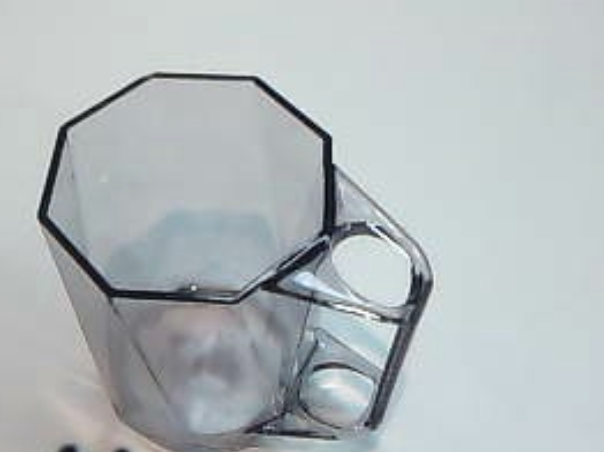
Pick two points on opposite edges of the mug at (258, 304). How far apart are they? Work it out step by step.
Physical span ~ 12.5 cm
Opposite edges: (166, 73), (311, 437)
Apparent span = sqrt((311 - 166)**2 + (437 - 73)**2) = 392 px
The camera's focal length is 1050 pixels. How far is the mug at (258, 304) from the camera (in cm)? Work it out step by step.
Depth = focal length * physical span / apparent span = 1050 * 12.5 / 392 = 33.5 cm
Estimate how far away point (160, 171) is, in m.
0.32
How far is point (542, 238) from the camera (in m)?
0.38
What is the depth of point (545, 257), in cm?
37.8
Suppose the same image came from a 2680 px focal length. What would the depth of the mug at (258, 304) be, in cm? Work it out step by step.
Depth = focal length * physical span / apparent span = 2680 * 12.5 / 392 = 85.5 cm
